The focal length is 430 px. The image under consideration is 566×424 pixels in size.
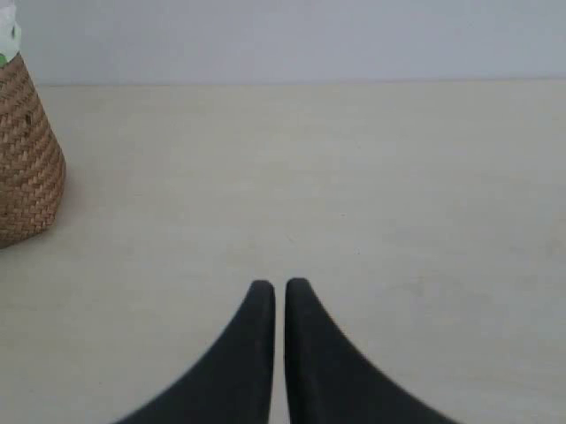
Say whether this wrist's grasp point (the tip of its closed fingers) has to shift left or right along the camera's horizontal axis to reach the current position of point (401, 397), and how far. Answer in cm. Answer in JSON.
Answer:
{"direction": "right", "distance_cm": 1.9}

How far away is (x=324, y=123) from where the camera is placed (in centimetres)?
56.8

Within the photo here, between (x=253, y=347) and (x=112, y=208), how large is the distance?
42.0 centimetres

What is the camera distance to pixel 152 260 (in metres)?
0.40

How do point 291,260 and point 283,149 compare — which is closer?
point 291,260

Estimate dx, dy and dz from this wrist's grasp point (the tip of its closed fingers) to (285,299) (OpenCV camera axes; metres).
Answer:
(0.001, -0.007, -0.015)

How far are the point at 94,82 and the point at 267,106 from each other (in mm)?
329

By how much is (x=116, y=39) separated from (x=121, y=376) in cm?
55.5

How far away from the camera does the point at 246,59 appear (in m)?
0.67

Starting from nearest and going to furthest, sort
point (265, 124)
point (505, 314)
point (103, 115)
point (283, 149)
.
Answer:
1. point (505, 314)
2. point (283, 149)
3. point (265, 124)
4. point (103, 115)

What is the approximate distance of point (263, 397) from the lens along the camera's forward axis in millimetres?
68

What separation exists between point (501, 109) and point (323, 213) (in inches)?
11.69

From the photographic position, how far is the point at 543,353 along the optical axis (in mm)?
286

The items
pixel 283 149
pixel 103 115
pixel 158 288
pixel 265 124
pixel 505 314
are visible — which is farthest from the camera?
pixel 103 115

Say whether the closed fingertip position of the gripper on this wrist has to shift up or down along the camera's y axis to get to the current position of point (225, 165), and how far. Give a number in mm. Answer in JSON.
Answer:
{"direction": "up", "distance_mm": 65}

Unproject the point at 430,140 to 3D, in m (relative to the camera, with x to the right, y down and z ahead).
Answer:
(0.172, -0.063, 0.508)

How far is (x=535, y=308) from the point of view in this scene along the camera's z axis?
0.31m

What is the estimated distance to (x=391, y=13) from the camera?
0.59 meters

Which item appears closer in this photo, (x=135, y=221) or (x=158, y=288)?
(x=158, y=288)

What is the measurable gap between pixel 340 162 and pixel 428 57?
0.790 ft

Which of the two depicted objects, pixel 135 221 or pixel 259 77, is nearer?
pixel 135 221

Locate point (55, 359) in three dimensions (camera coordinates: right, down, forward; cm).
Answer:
(-16.5, 12.0, 32.1)

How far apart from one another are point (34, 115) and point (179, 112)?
9.45 inches

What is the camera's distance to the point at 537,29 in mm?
563

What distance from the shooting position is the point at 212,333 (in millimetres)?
325

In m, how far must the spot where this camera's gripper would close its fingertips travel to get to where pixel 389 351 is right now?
0.21

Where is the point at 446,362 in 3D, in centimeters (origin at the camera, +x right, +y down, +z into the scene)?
(10.8, 11.1, 28.8)
